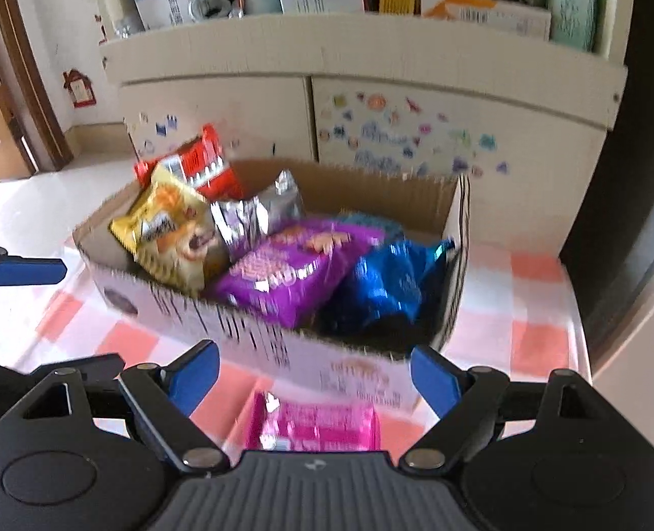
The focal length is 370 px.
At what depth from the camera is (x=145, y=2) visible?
30.4 centimetres

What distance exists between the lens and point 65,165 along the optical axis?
1.17 metres

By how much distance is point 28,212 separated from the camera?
3.225ft

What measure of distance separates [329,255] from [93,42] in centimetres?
117.3

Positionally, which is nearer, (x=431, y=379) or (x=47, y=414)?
(x=47, y=414)

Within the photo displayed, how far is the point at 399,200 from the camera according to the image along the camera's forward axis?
35.0cm

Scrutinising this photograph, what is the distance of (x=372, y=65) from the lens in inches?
10.84

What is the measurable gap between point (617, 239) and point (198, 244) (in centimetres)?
42.6

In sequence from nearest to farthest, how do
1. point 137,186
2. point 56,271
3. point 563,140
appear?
point 56,271, point 563,140, point 137,186

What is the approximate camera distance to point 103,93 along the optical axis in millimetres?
1001

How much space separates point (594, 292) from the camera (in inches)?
14.52

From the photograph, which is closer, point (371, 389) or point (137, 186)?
point (371, 389)

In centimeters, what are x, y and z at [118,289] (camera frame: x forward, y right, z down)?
(26.6, -16.5, 1.9)

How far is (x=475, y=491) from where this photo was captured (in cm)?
4.7

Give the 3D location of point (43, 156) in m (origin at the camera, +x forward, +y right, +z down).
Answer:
(1.113, -1.099, -0.424)

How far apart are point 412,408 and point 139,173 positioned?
30.0 cm

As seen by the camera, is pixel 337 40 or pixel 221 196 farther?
pixel 221 196

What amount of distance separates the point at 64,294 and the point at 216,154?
22.1 centimetres

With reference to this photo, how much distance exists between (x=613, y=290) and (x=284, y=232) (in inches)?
13.98

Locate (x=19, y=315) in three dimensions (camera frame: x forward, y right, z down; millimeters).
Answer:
(308, -335, 57)

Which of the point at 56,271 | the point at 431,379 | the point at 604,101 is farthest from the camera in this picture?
the point at 604,101

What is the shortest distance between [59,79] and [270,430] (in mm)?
1444

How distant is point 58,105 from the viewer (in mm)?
1052
